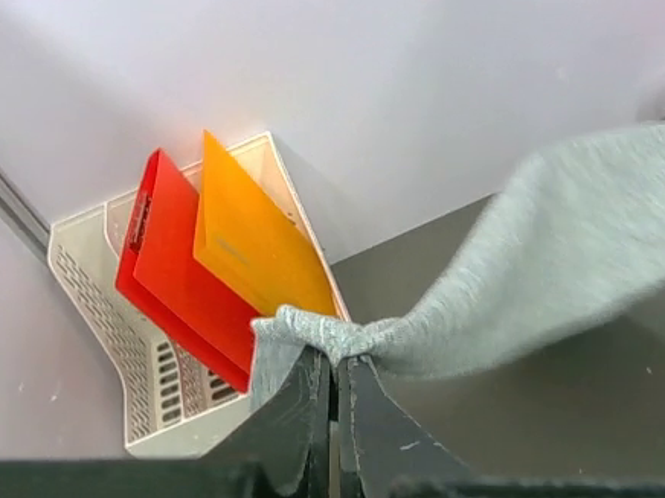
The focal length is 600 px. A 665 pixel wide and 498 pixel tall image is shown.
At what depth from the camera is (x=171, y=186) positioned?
2.433ft

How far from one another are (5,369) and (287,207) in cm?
39.8

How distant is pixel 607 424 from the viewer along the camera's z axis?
66.5 centimetres

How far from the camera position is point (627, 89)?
949 millimetres

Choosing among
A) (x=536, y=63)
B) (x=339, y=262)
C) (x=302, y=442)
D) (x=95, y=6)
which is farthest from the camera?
(x=339, y=262)

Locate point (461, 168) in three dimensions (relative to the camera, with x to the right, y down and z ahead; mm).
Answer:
(203, -127, 949)

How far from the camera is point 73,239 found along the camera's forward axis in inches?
31.77

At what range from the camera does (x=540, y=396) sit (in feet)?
2.346

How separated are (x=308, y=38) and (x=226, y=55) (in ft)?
0.343

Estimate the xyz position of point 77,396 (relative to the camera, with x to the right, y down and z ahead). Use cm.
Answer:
(-31.6, 18.3, 72.5)

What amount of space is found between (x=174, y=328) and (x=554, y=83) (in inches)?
25.86

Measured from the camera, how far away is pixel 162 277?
0.640 m

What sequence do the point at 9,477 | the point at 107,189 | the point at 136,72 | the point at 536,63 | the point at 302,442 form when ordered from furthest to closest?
the point at 536,63 → the point at 107,189 → the point at 136,72 → the point at 302,442 → the point at 9,477

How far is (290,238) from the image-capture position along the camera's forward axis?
810 millimetres

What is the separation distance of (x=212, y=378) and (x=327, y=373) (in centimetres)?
78.9

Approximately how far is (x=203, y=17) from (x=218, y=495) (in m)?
0.743

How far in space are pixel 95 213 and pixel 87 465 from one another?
2.715ft

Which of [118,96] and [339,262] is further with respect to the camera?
[339,262]

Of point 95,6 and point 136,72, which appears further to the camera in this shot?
point 136,72

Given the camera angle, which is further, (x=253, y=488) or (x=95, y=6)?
(x=95, y=6)

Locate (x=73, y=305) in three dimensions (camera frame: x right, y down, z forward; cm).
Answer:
(-35.6, 7.8, 81.3)

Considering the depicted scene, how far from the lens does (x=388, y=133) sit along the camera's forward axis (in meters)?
0.872

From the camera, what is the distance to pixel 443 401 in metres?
0.751
